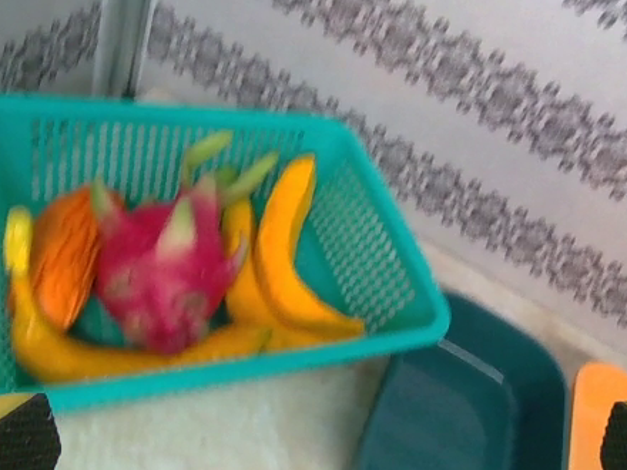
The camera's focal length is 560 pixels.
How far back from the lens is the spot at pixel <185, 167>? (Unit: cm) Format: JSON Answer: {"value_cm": 51.7}
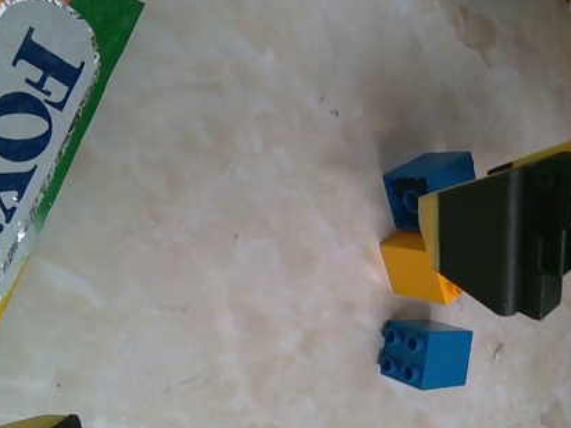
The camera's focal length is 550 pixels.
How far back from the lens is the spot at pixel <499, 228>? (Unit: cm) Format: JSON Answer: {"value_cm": 20.4}
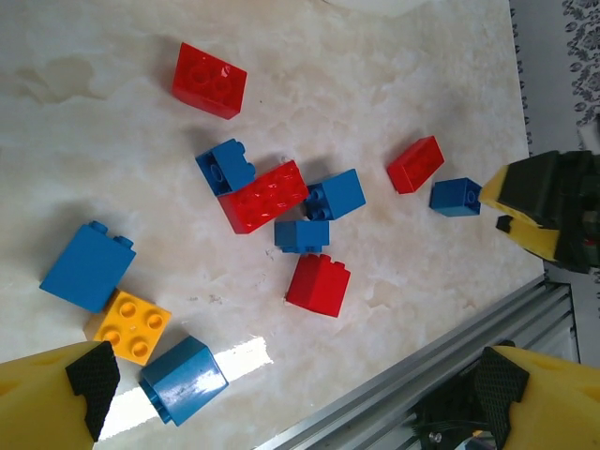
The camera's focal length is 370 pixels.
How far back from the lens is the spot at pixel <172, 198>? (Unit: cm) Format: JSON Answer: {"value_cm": 25.2}
